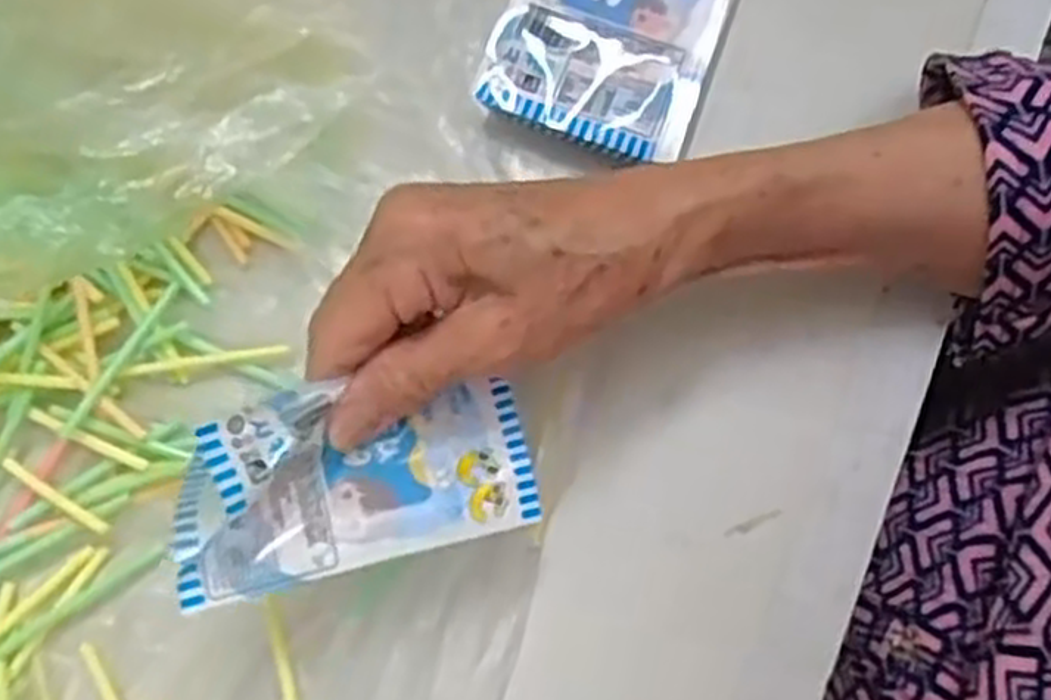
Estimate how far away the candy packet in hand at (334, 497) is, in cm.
31.3
